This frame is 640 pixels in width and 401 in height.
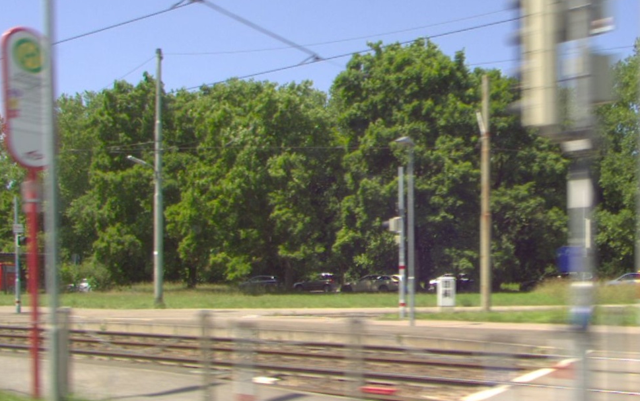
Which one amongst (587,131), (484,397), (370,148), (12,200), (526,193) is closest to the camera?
(587,131)

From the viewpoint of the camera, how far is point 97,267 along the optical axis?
49.6 m

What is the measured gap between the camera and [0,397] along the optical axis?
278 inches

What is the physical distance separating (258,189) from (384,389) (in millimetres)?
35128

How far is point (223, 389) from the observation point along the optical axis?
7.73m

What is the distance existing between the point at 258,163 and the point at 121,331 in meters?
24.9

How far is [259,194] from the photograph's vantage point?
1723 inches

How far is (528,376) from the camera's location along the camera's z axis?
8.43 m

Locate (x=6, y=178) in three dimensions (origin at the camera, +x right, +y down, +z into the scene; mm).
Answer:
(-36156, -2073, 84747)

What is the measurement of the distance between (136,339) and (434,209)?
26066 millimetres

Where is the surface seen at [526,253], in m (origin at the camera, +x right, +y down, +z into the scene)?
(14.23, 3.38, 43.14)

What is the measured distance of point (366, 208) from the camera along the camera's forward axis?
1593 inches

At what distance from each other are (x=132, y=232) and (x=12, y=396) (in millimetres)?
43184

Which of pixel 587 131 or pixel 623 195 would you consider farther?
pixel 623 195

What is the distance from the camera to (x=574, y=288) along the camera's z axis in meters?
4.71

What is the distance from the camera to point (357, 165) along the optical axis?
4046 centimetres

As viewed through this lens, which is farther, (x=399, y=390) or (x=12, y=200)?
(x=12, y=200)

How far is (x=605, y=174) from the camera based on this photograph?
5621 cm

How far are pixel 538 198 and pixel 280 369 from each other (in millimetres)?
29828

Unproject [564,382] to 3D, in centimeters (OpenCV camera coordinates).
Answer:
(144, 102, 360)

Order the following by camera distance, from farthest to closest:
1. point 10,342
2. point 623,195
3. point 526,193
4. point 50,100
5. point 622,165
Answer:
point 622,165
point 623,195
point 526,193
point 10,342
point 50,100

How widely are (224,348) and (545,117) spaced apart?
10173mm

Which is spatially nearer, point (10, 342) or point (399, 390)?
point (399, 390)
